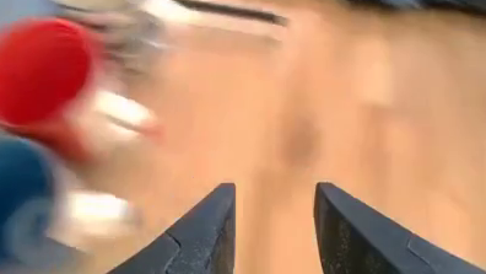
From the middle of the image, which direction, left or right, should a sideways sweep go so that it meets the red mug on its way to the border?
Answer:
left
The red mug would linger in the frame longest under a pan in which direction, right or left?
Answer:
left
